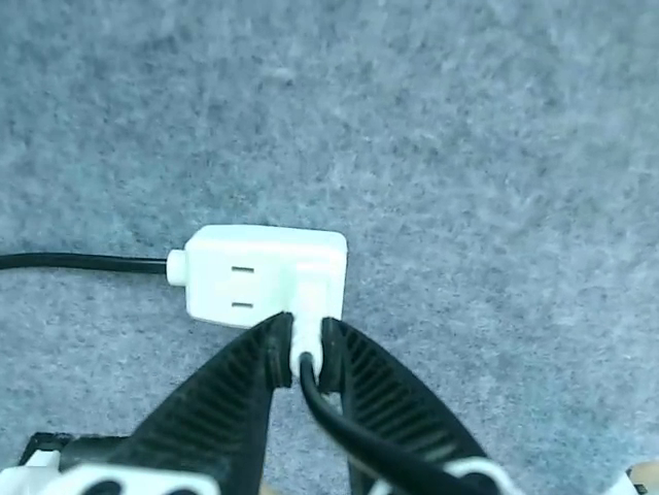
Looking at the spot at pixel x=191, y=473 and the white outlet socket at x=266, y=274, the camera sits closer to the spot at pixel x=191, y=473.
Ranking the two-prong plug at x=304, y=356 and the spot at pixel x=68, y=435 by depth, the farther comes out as the spot at pixel x=68, y=435.
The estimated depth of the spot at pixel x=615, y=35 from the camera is 0.121m.
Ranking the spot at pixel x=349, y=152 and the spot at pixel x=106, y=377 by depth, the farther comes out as the spot at pixel x=106, y=377.
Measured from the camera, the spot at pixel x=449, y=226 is 0.145m away.
